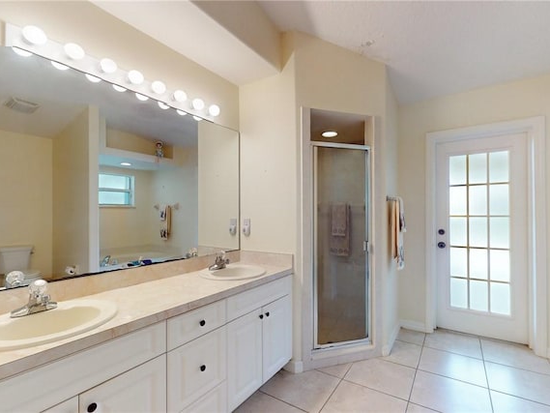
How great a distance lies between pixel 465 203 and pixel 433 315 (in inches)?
48.1

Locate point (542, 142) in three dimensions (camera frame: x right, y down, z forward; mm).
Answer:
(2314, -551, 2276)

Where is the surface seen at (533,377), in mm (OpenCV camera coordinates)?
(1937, 1284, 1976)

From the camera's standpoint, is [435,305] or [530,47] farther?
[435,305]

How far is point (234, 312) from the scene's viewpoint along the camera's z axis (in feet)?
5.08

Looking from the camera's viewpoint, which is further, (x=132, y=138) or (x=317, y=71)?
(x=317, y=71)

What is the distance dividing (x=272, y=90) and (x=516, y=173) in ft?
7.90

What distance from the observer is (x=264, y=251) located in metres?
2.21

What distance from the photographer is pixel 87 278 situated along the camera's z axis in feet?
4.58

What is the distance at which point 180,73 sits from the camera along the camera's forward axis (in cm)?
190

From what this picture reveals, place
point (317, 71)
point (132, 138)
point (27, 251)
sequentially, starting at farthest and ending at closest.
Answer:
point (317, 71) → point (132, 138) → point (27, 251)

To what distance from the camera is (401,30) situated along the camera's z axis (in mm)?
1886

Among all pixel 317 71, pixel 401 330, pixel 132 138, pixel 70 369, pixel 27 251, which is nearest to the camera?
pixel 70 369

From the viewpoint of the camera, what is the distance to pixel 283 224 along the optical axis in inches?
83.3

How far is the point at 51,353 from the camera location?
84 cm

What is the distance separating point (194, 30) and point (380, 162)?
171 centimetres

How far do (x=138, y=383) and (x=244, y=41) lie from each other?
1.97 meters

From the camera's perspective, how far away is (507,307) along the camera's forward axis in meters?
2.54

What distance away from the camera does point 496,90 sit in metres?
2.49

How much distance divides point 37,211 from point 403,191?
305 centimetres

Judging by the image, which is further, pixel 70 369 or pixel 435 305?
pixel 435 305

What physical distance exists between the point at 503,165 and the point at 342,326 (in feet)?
7.16

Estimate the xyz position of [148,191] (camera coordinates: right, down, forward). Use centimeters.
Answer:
(-84, -10, 176)
